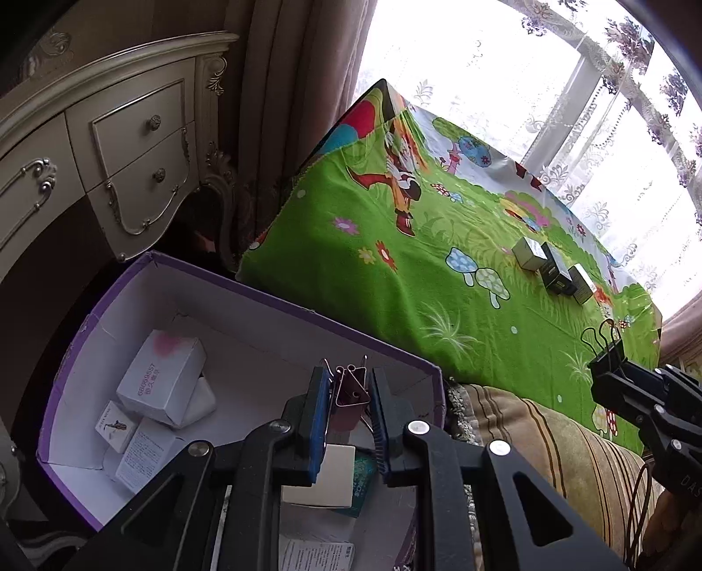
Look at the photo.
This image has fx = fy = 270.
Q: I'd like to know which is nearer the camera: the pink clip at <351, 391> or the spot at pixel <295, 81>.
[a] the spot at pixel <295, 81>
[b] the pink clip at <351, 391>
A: [b] the pink clip at <351, 391>
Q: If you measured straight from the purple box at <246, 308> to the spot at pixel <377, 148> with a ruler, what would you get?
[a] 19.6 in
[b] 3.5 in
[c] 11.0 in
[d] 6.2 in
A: [c] 11.0 in
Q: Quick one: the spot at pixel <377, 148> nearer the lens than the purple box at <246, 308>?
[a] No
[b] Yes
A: [a] No
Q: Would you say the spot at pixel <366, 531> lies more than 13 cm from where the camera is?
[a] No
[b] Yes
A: [b] Yes
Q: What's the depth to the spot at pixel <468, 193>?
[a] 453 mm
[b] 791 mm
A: [a] 453 mm
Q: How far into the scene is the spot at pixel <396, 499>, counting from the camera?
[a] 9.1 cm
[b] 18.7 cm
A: [b] 18.7 cm
